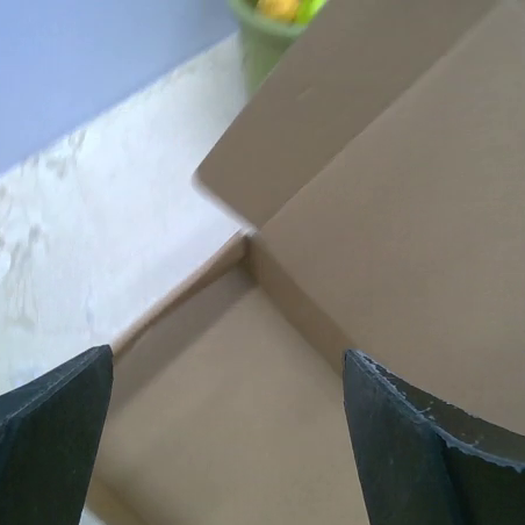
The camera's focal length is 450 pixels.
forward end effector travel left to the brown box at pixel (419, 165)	0.12 m.
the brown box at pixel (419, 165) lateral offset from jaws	0.10 m to the right.
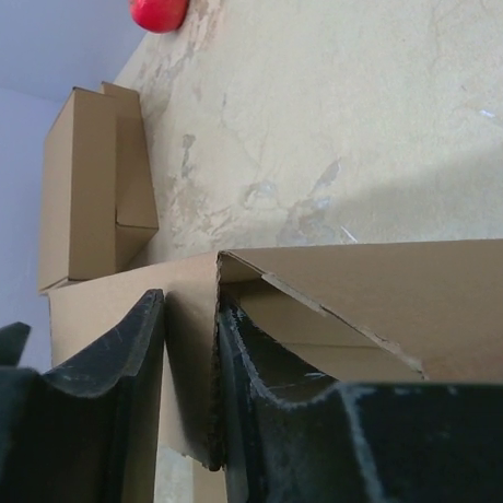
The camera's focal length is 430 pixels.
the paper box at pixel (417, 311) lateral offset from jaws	0.05 m to the right.
